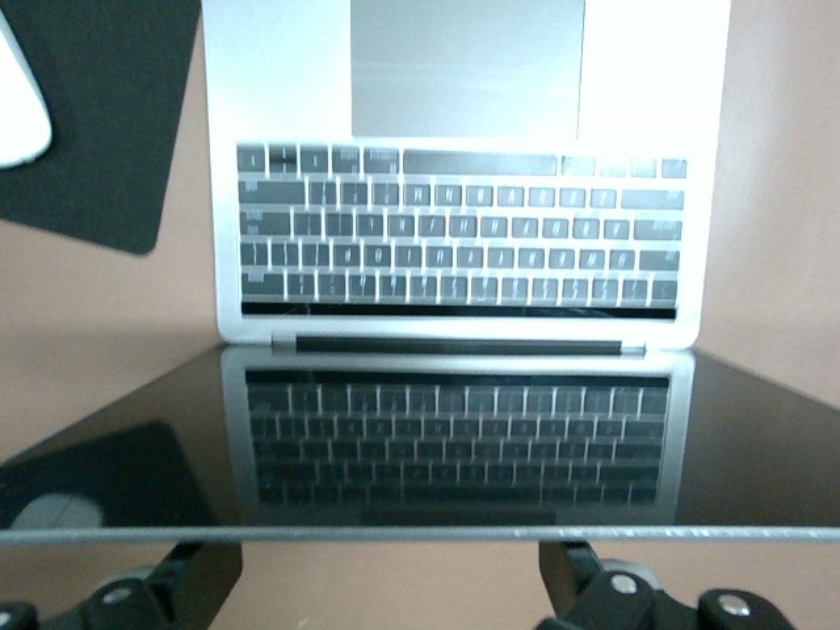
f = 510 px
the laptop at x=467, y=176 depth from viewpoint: 304 mm
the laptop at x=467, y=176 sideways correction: 36 mm to the right
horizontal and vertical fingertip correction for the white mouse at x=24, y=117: 219 mm to the left; 167 mm up
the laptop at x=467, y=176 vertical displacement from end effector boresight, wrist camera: 136 mm up
